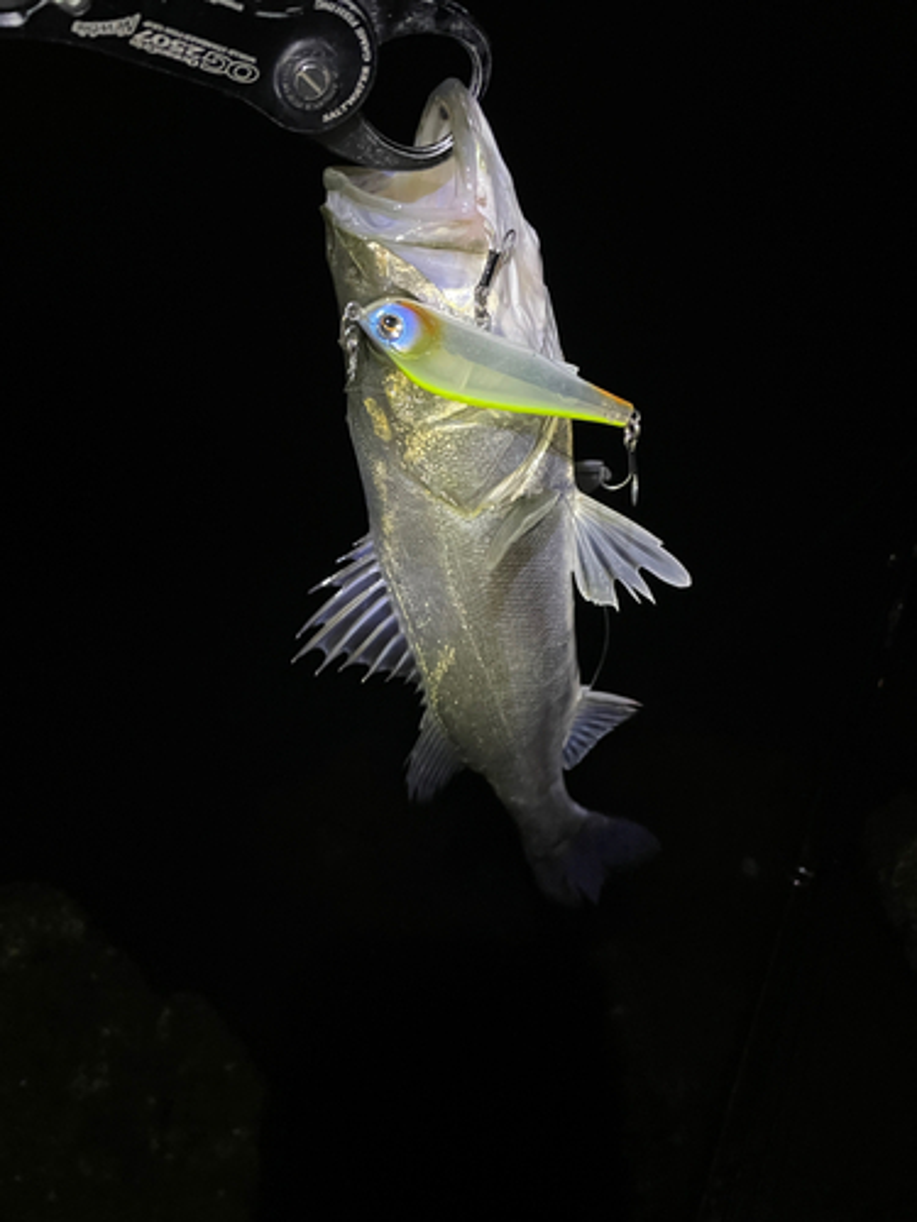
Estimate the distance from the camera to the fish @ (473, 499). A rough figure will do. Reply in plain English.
It's 516 mm away.

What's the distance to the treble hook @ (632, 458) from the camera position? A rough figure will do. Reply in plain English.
It's roughly 456 mm from the lens.

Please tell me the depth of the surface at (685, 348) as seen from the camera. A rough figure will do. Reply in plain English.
I'd say 660 mm.

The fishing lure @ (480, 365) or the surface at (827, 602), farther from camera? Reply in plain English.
The surface at (827, 602), it's more distant.

